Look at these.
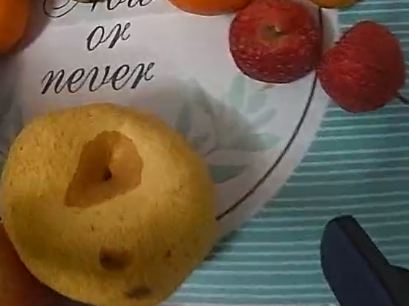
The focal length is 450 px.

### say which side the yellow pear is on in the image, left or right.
left

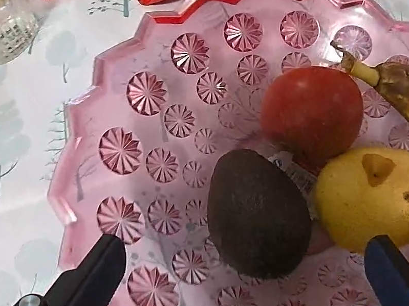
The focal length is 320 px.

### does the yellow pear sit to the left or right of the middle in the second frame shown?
right

